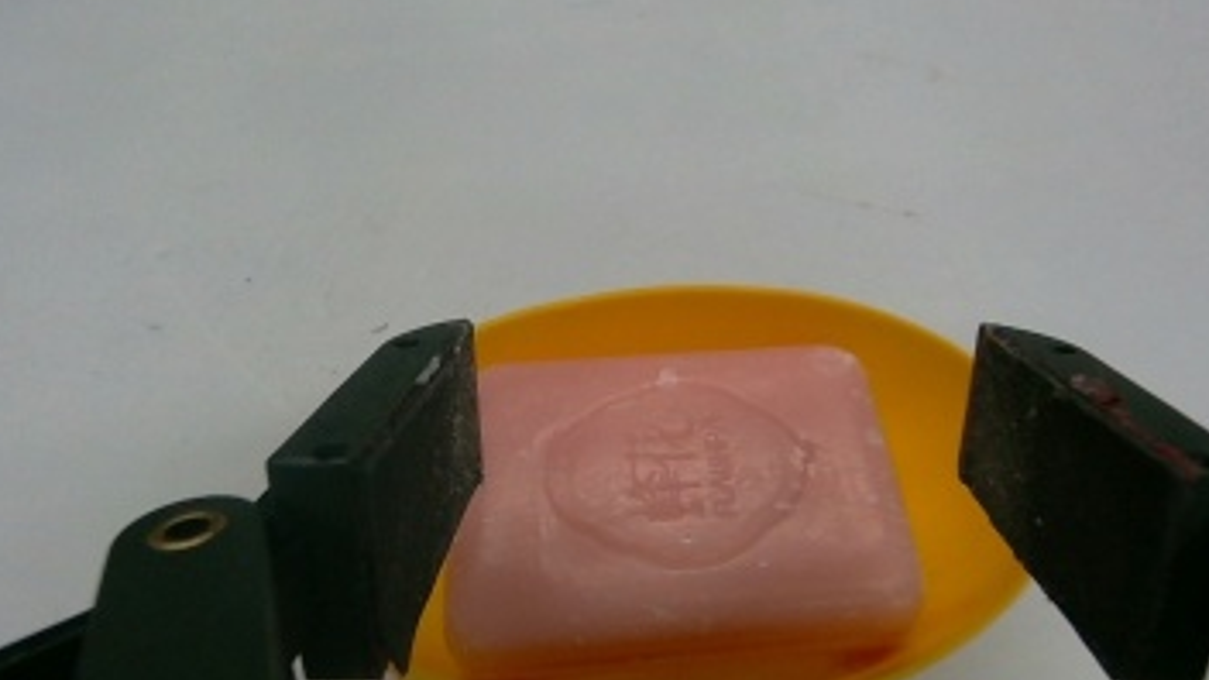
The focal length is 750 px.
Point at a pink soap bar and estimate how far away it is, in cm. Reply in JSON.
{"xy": [688, 520], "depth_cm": 12.1}
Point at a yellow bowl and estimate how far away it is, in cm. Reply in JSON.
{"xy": [630, 321], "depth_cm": 14.6}
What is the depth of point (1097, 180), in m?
0.239
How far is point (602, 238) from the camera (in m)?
0.222
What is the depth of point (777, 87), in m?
0.261
